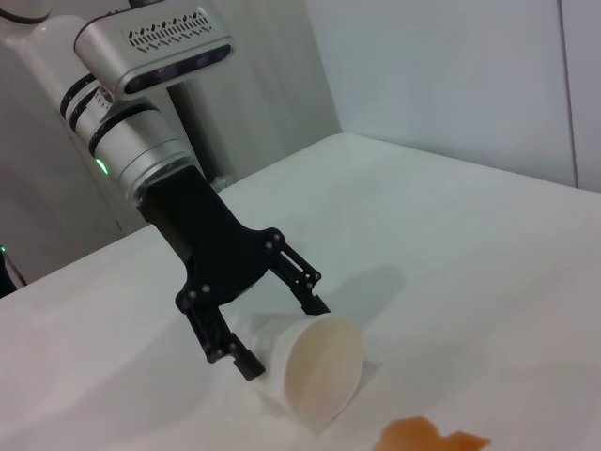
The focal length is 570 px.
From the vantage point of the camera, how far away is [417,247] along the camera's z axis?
1.830ft

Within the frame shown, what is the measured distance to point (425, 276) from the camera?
512mm

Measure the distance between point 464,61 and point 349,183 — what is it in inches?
8.03

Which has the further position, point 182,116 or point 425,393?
point 182,116

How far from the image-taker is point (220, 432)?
1.368 feet

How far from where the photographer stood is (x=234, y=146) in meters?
2.021

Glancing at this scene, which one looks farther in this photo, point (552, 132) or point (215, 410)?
point (552, 132)

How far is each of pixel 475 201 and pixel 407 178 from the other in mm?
115

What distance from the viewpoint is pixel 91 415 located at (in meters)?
0.476

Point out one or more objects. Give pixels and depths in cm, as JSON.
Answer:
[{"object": "cup", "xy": [315, 371], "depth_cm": 38.4}, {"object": "stain", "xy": [431, 435], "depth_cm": 36.3}, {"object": "table", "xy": [452, 245], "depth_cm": 54.2}]

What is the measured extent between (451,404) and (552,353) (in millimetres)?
80

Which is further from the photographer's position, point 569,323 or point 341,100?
point 341,100

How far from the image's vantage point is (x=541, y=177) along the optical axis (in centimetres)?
60.7

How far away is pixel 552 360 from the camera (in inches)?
15.32

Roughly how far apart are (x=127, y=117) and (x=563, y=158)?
423 mm

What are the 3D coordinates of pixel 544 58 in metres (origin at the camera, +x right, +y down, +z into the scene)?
(0.220, -0.156, 0.533)

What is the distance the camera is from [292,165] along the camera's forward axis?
85.0 centimetres

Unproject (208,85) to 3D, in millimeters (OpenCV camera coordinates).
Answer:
(-335, -486, 1950)
